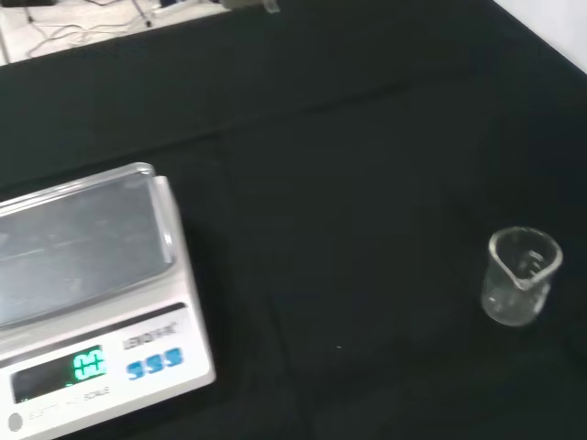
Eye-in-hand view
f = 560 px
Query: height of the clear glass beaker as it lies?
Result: around 80 mm
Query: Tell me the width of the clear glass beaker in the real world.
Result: around 54 mm
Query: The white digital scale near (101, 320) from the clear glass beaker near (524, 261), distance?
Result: around 372 mm
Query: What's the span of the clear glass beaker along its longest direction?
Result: around 86 mm
